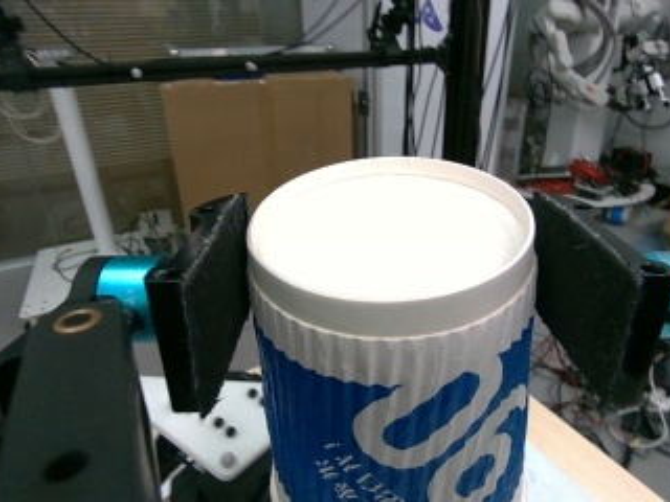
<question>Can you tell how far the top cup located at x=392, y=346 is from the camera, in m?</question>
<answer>about 0.075 m</answer>
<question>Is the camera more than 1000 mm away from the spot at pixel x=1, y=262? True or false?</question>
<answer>true</answer>
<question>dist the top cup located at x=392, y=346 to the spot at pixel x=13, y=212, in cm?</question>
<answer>about 260.4 cm</answer>
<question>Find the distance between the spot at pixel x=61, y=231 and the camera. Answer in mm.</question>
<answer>about 2302 mm</answer>
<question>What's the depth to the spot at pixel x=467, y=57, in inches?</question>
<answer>about 48.1 in</answer>
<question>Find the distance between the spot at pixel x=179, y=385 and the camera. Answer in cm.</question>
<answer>about 7.9 cm</answer>
